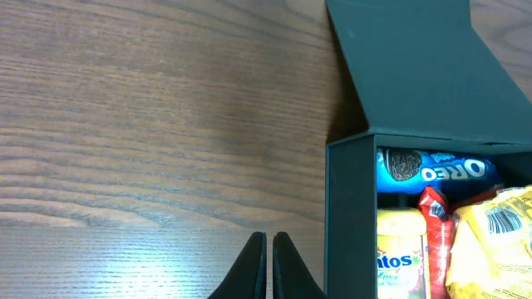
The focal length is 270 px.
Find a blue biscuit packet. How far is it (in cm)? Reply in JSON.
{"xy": [412, 169], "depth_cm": 25.0}
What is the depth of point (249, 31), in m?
0.280
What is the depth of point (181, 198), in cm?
24.9
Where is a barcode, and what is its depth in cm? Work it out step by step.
Position in the image: (503, 220)
Endpoints: (502, 209), (506, 232)
Size in the image = sqrt((506 - 502)**2 + (232 - 209)**2) = 23 px
Actual size ~ 1.8 cm
Depth = focal length * actual size / size in the image = 270 * 1.8 / 23 = 21.1 cm
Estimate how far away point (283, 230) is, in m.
0.266
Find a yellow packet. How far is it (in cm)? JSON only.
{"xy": [490, 267], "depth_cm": 22.7}
